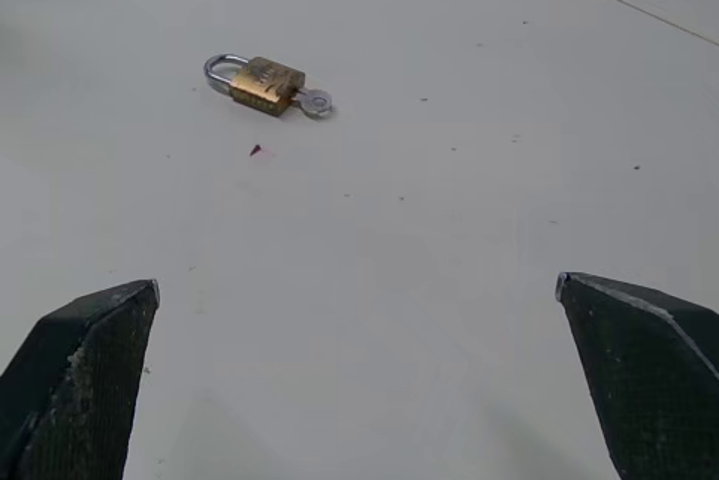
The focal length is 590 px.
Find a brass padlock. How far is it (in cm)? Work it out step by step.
Location: (266, 85)
Edge pixels: (205, 63), (330, 109)
Size in pixels = √((330 - 205)² + (109 - 63)²) = 133 px
Physical size ≈ 5.7 cm
Depth = focal length × physical size / size in pixels = 590 × 5.7 / 133 = 25.3 cm
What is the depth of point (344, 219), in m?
0.203
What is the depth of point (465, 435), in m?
0.141
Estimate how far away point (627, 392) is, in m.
0.082
